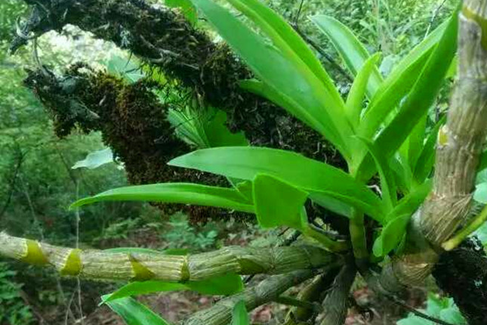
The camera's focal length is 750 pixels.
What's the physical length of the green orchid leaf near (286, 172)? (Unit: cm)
Looks like 13.2 cm.

